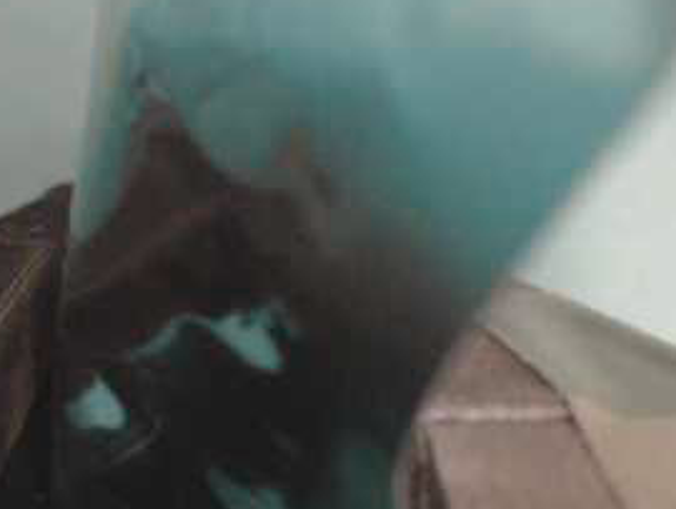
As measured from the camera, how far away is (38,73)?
17.5 centimetres

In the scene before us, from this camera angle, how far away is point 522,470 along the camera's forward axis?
8.3 cm

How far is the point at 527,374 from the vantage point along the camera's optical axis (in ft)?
0.306

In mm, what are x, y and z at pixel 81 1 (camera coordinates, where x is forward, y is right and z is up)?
(180, -29, 29)

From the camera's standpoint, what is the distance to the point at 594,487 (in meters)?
0.082

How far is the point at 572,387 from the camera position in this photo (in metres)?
0.091

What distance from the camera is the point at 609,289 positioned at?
17.5 cm

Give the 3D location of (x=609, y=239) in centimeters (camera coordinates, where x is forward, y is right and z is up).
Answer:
(17.9, 3.0, 0.2)

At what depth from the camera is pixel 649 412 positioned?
88 millimetres

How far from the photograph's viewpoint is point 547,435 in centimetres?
8.7

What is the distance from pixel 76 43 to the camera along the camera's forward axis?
17.7cm

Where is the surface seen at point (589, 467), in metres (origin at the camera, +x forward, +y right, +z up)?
(0.084, 0.013, -0.011)
